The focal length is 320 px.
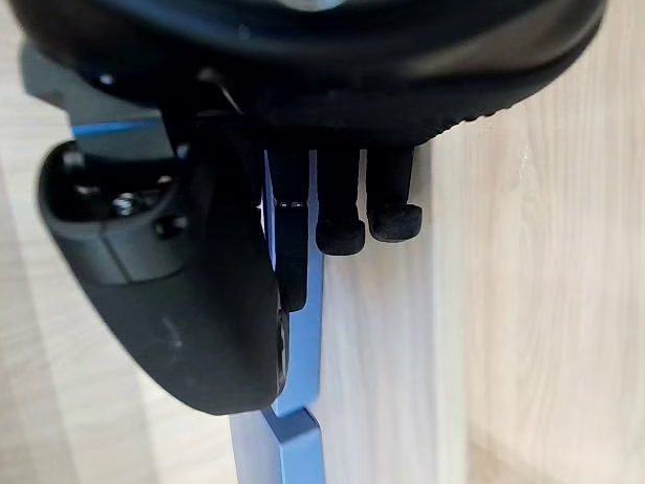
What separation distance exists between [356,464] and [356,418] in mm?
35

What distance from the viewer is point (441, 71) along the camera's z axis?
0.05 metres

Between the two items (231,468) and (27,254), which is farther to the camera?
(231,468)

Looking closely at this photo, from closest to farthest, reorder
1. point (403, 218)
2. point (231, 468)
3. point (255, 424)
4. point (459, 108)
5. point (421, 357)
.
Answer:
point (459, 108) → point (403, 218) → point (421, 357) → point (255, 424) → point (231, 468)

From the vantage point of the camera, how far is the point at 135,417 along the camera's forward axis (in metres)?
0.38

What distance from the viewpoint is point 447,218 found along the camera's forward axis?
0.13m

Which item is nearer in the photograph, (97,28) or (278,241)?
(97,28)

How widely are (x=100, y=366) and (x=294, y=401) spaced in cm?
27.2

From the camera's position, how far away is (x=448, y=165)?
0.12m

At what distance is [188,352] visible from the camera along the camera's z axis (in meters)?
0.06

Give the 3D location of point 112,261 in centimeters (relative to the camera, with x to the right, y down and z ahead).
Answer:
(-3.1, 0.3, 4.7)

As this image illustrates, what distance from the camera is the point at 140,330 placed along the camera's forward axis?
0.185 feet

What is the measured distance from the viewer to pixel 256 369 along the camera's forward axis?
75 millimetres

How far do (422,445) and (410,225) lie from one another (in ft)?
0.37

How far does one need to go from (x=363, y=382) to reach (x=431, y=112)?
0.15 meters

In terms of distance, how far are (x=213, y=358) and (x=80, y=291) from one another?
1.216ft

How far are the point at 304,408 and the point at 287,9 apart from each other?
243 millimetres

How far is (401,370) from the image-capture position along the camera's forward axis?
0.493 feet

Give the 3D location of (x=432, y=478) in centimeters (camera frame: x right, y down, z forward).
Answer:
(5.3, 11.4, 15.1)

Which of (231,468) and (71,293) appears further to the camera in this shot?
(231,468)

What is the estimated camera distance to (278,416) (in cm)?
22.9

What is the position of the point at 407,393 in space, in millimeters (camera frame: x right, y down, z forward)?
(40, 72, 151)

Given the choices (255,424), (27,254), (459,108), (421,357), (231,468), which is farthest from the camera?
(231,468)
